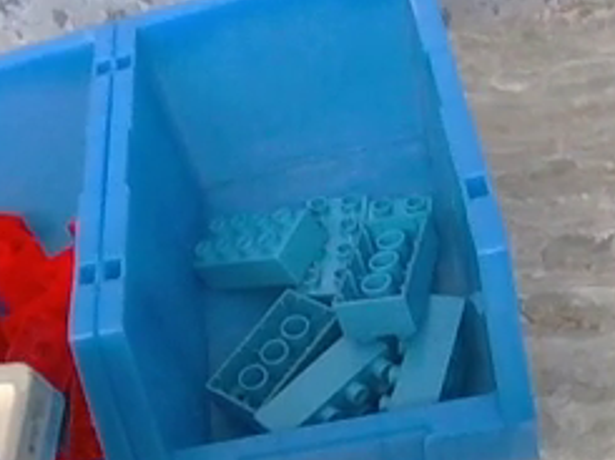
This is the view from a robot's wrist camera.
Is the 9cm opening of the gripper wide enough for the small blue brick at (249, 250)? True or false?
True
Determine whether the small blue brick at (249, 250) is down or up from the light blue brick at (294, 328) in the image.
Up
